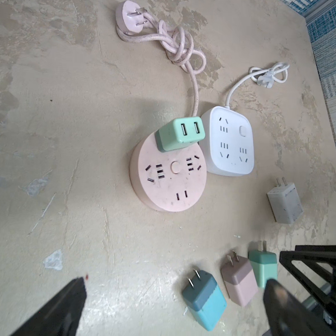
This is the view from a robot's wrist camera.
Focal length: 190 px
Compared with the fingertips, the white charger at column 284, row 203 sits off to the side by 0.202 m to the right.
